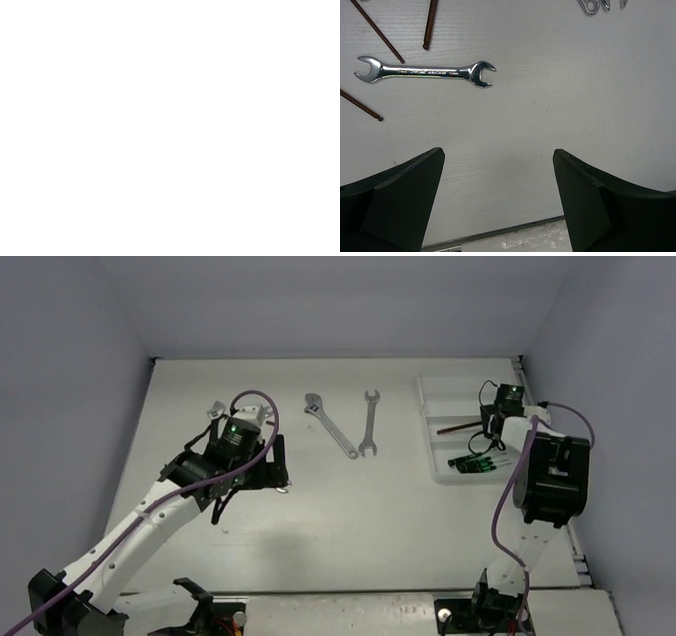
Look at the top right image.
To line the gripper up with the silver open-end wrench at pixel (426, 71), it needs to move 0.104m left.
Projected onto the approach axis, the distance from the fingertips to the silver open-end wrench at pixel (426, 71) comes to 0.156m.
